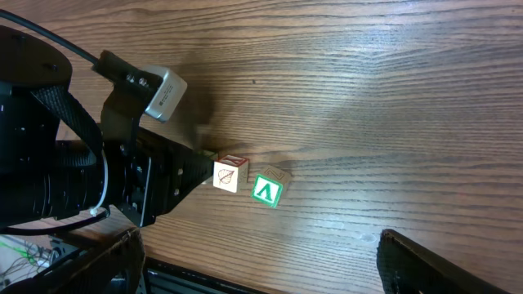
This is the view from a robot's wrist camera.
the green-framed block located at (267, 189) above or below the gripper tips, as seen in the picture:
above
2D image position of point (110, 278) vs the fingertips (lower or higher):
lower
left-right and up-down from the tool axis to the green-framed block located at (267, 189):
right by 0.01 metres, down by 0.08 metres
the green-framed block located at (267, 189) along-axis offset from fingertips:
0.16 metres
